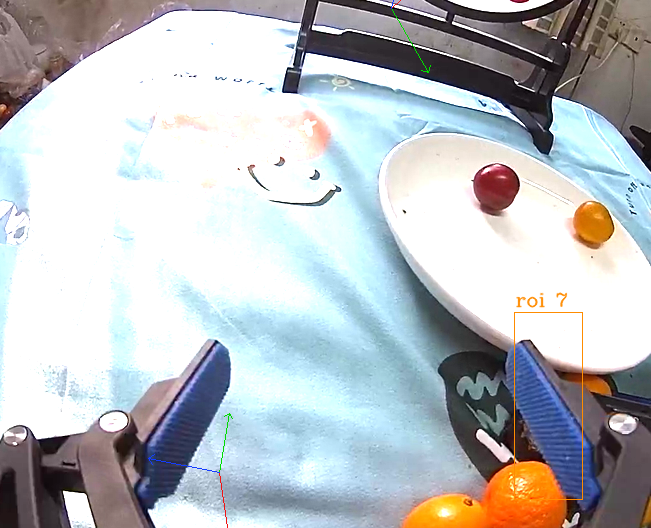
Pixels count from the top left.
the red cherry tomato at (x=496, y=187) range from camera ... 28 cm
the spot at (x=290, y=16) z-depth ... 93 cm
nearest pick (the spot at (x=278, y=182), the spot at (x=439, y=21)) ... The spot at (x=278, y=182)
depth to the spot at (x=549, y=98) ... 44 cm
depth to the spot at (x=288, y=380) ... 19 cm
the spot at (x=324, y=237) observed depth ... 26 cm
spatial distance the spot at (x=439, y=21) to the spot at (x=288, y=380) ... 44 cm
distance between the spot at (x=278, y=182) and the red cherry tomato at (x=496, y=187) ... 17 cm
